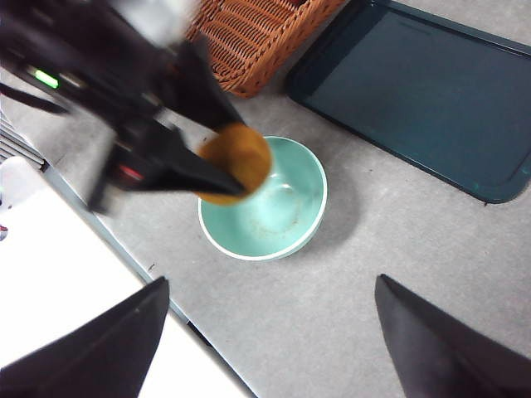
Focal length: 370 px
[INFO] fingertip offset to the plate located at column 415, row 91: right by 147 mm, then up by 34 mm, then forward by 295 mm
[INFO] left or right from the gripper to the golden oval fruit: left
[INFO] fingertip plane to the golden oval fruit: 141 mm
